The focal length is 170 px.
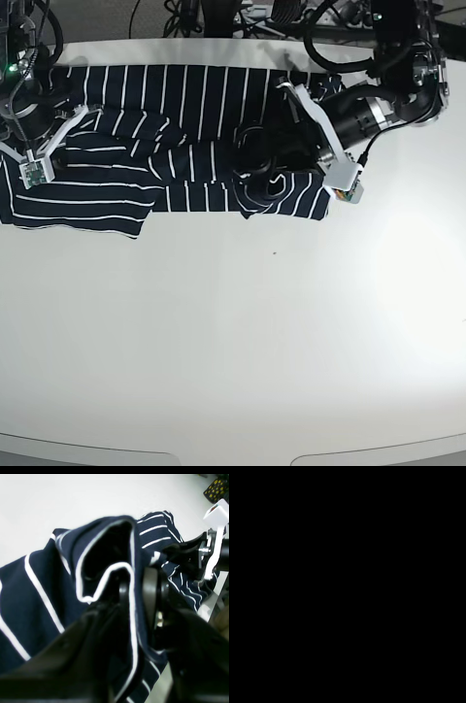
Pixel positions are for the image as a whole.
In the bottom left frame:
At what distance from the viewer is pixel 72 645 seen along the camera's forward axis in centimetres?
6.5

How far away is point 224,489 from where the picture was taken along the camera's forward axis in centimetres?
73.5

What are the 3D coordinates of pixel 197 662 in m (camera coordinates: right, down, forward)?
(0.028, 0.025, 0.055)

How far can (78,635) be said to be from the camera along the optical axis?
0.232ft

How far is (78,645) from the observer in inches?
2.56

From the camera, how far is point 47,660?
59 millimetres

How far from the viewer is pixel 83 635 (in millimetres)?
70

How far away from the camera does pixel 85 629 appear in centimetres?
7.4

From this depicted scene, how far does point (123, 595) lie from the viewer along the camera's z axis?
97 mm

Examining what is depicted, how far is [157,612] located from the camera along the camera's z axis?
95 mm
